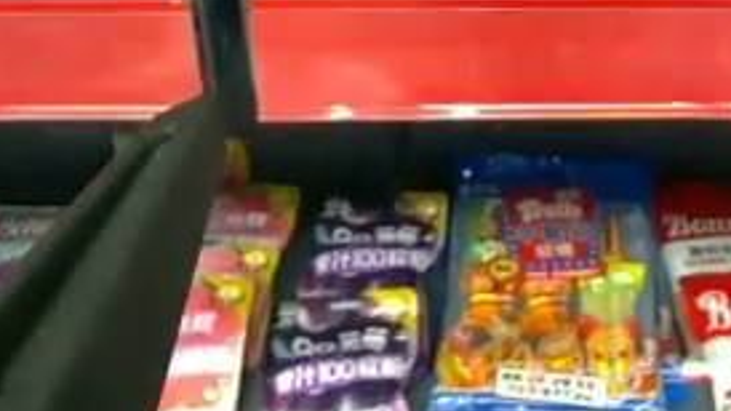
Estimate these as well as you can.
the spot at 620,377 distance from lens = 574 millimetres
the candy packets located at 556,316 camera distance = 611 millimetres
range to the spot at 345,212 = 713 millimetres
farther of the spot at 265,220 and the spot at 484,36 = the spot at 265,220
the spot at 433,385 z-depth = 620 millimetres
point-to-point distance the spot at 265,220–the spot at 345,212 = 63 millimetres
